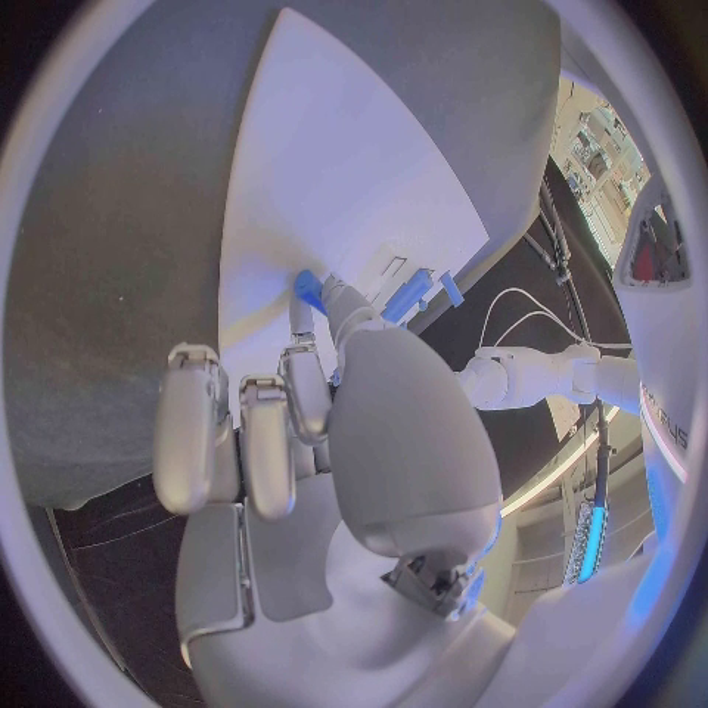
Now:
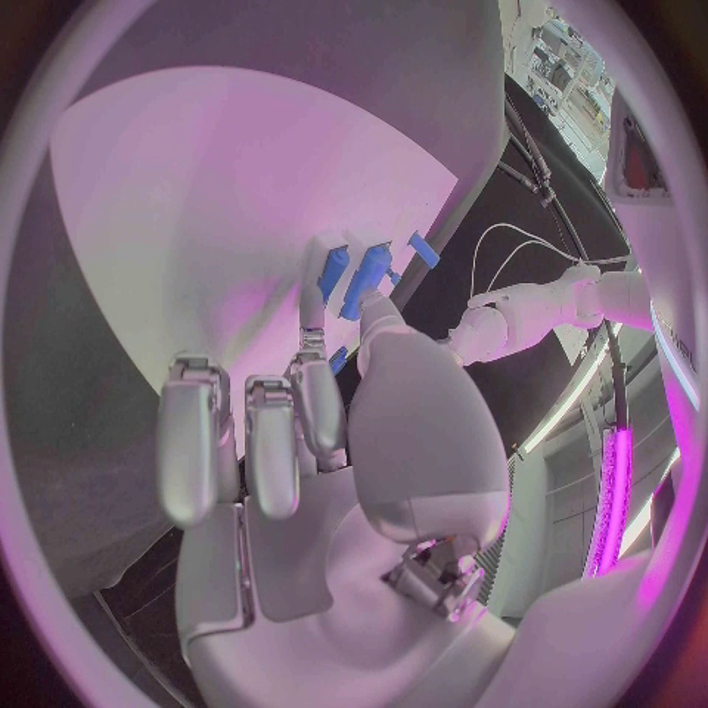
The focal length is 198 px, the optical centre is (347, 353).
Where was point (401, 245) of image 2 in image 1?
[437, 278]
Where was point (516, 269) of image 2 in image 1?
[524, 333]
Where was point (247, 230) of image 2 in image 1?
[352, 213]
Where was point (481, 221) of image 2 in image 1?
[500, 282]
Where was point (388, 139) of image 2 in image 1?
[453, 190]
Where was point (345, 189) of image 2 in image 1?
[416, 216]
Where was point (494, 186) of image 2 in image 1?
[517, 254]
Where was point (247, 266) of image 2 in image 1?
[339, 240]
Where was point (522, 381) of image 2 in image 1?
[511, 443]
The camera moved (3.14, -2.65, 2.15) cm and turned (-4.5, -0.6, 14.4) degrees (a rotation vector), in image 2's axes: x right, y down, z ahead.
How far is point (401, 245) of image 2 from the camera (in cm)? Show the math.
Match in image 1: (437, 278)
Lens distortion: too large to triangulate
Estimated depth ~ 23.9 cm
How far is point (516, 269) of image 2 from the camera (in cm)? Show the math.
Match in image 1: (524, 333)
Lens distortion: too large to triangulate
Estimated depth ~ 54.2 cm
